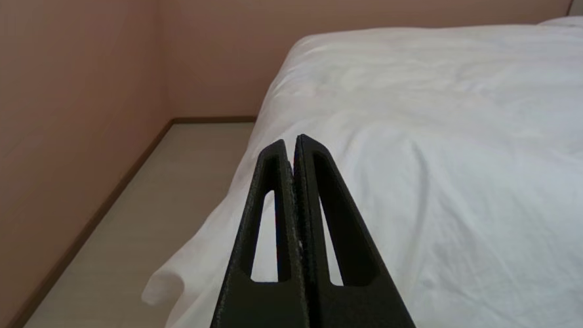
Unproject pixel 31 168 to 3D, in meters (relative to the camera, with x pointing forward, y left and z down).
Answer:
(1.147, 0.735, 0.011)

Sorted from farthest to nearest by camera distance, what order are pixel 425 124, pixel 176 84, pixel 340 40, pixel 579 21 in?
pixel 176 84 → pixel 579 21 → pixel 340 40 → pixel 425 124

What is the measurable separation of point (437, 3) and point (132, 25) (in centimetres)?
170.7

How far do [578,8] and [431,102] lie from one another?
2408 millimetres

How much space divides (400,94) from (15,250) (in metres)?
1.03

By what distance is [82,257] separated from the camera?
1354 mm

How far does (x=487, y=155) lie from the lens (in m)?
0.52

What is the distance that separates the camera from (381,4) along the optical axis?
2.52 metres

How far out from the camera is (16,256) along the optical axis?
1.06 metres

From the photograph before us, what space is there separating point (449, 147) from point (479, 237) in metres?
0.12

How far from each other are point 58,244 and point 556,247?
1308 mm

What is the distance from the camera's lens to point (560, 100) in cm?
78.1

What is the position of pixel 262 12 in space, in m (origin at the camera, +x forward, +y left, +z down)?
(2.491, 0.170, -0.884)

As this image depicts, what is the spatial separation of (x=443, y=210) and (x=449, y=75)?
1.990 ft

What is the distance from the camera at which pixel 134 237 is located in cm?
147.0

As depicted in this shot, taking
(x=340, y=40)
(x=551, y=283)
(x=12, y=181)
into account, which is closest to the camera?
(x=551, y=283)

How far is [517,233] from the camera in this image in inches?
17.87

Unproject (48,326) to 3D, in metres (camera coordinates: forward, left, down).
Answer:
(1.069, 0.643, 0.431)

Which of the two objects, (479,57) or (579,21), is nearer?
(479,57)

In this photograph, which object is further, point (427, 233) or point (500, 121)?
point (500, 121)

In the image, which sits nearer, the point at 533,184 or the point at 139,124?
the point at 533,184

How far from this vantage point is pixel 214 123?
2.72 meters

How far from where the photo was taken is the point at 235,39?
255.1 centimetres
